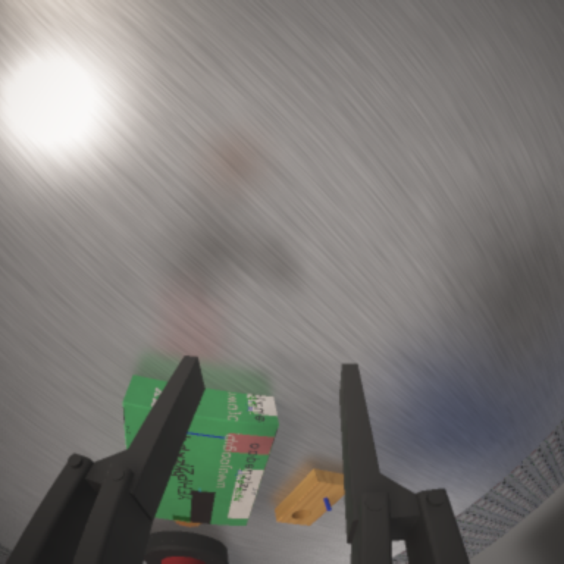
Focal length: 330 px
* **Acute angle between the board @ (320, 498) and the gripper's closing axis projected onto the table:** 58°
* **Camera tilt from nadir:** 21°
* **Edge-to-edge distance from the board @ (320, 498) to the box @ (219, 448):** 3.2 cm
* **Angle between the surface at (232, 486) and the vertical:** 90°
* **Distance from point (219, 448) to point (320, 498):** 11.3 cm
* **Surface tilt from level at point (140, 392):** 90°
